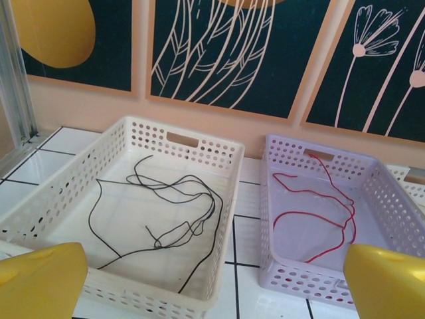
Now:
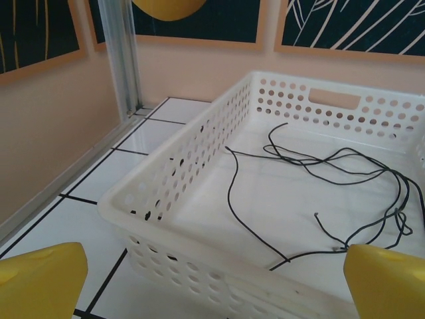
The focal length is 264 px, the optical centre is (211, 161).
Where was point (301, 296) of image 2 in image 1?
[91, 274]
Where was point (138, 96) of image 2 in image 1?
[32, 124]
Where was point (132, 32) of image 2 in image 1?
[23, 72]
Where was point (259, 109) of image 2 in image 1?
[133, 143]
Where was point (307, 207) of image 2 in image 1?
[147, 220]
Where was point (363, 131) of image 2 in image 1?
[203, 162]
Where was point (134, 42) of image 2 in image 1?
[25, 79]
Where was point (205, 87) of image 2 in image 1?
[93, 120]
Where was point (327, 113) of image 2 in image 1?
[180, 149]
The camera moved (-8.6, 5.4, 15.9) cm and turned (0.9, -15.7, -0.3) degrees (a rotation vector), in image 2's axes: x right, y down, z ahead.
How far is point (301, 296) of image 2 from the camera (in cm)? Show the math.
Same point in image 1: (91, 274)
Lens distortion: small
Without the rotation = (91, 274) rotated by (-0.9, 15.7, 0.3) degrees = (169, 269)
Parallax in x = 169 - 301 = -132 px
Pixels from centre = 169 - 211 = -42 px
Depth = (focal length * move right - pixels from centre * move ahead) / parallax = (264 * (-8.6) - (-42) * 15.9) / (-132) = (-2270.4 - (-667.8)) / (-132) = -1602.6 / (-132) = 12.1 cm
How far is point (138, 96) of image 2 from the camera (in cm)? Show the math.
Same point in image 1: (32, 124)
Lens distortion: small
Without the rotation = (32, 124) rotated by (-0.9, 15.7, 0.3) degrees = (123, 132)
Parallax in y = 132 - 96 = 36 px
Pixels from centre = 132 - 161 = -29 px
Depth = (focal length * move down - pixels from centre * move ahead) / parallax = (264 * 5.4 - (-29) * 15.9) / 36 = (1425.6 - (-461.1)) / 36 = 1886.7 / 36 = 52.4 cm
